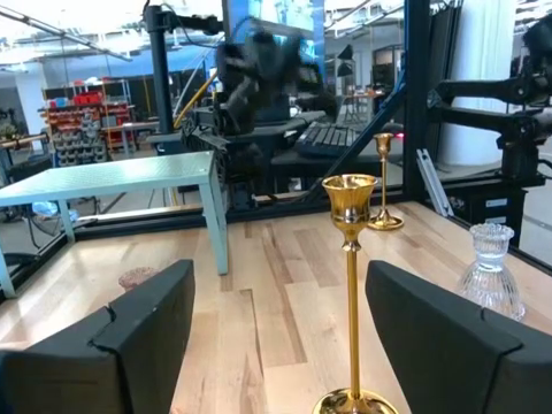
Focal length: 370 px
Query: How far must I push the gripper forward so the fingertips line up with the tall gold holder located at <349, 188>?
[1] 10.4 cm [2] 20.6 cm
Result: [1] 10.4 cm
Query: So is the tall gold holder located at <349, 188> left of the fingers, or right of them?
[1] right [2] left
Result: [1] right
